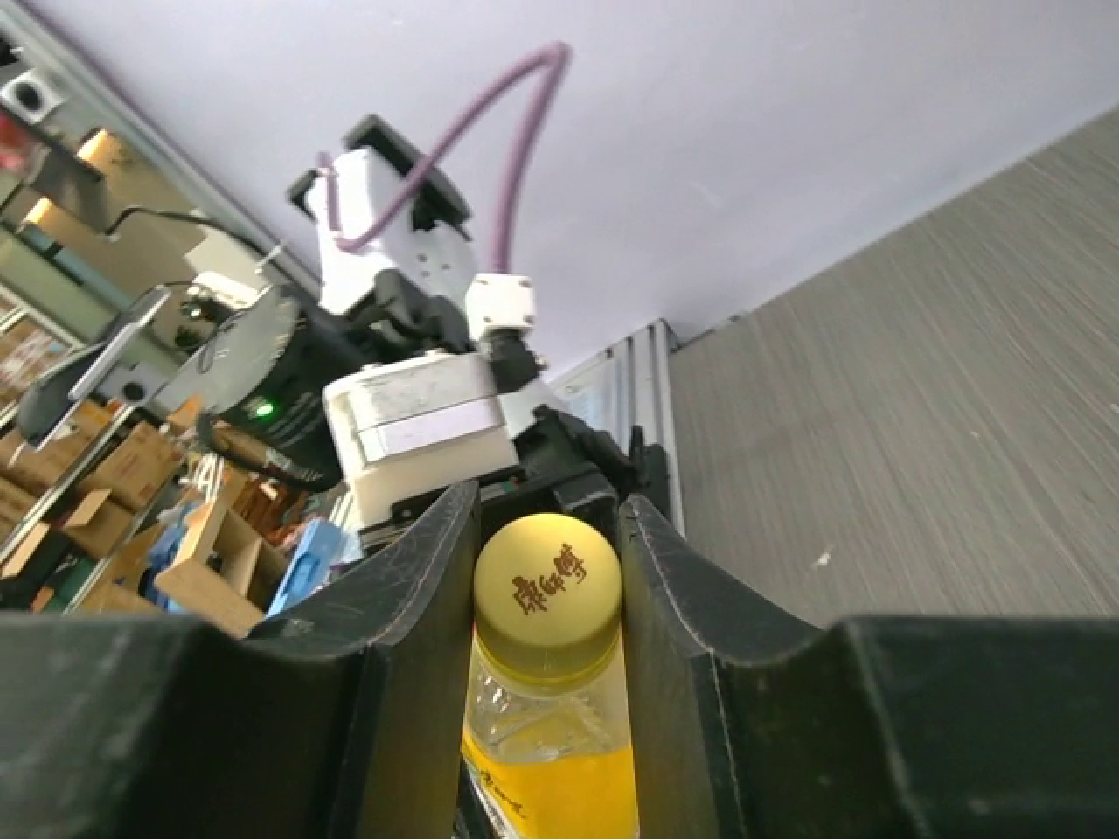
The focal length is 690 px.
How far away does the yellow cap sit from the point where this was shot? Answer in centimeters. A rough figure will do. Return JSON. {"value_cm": 12}
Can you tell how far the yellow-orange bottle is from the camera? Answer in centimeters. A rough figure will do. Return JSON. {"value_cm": 15}
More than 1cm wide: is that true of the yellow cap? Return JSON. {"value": true}
